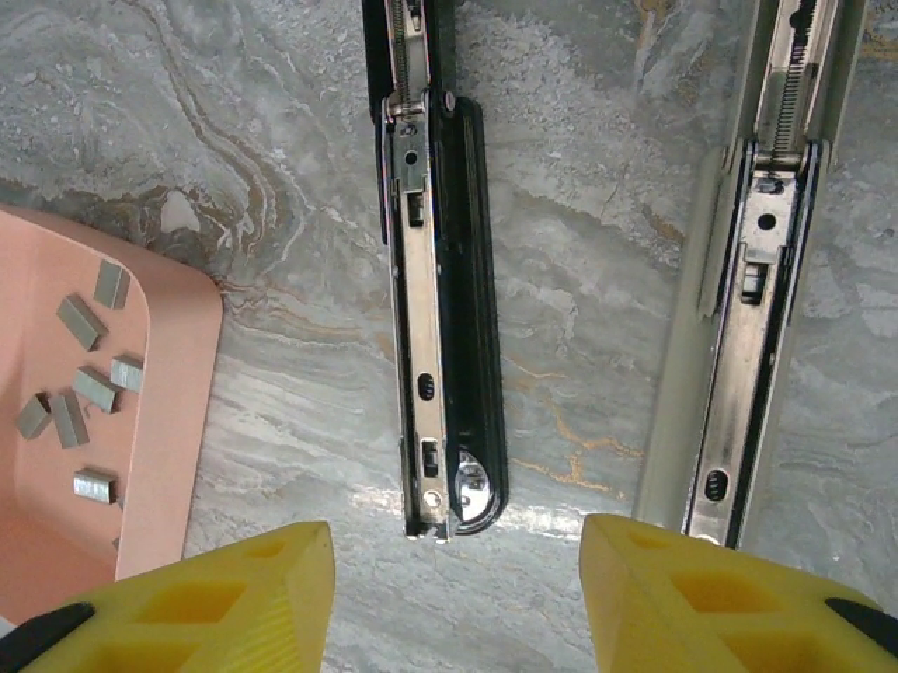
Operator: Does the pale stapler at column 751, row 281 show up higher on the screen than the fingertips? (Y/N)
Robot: Y
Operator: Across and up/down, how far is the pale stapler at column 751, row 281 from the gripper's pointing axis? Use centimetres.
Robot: right 7.7, then up 2.5
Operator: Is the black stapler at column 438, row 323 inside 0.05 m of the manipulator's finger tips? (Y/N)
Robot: N
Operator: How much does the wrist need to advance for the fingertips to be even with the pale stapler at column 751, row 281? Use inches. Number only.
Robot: 2.5
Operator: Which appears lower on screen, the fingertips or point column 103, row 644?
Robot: point column 103, row 644
